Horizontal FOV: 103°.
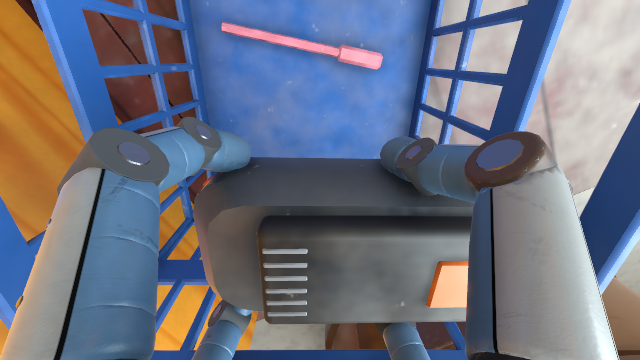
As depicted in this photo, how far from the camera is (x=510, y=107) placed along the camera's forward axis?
19.1 centimetres

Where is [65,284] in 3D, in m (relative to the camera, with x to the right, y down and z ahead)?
(-0.047, 0.019, 0.048)

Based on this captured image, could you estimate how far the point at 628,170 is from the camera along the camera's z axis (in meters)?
0.119

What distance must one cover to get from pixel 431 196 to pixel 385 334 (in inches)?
3.81

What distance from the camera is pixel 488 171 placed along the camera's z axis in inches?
3.03

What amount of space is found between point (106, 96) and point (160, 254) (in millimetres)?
159

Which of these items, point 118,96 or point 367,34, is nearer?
point 367,34

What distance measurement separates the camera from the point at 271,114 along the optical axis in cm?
38.2

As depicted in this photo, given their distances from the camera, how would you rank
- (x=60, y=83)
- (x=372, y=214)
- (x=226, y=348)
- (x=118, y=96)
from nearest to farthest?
1. (x=372, y=214)
2. (x=226, y=348)
3. (x=60, y=83)
4. (x=118, y=96)

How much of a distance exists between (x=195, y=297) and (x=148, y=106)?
281 millimetres

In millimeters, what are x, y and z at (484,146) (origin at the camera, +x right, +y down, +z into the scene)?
(55, -11, 85)

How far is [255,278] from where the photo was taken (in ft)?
0.453

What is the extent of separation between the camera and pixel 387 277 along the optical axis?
0.402 feet

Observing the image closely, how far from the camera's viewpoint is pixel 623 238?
0.397ft

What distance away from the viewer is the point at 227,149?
4.98 inches

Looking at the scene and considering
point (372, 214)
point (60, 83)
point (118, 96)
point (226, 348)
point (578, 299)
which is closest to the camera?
point (578, 299)

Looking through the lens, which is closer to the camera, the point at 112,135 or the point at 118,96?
the point at 112,135

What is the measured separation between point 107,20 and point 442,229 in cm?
46.2

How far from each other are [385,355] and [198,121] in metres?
0.196

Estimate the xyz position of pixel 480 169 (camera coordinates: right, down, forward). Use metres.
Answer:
(0.050, -0.003, 0.080)

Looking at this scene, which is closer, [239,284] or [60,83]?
[239,284]

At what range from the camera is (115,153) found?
0.073 m

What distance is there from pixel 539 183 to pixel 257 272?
12.4 centimetres
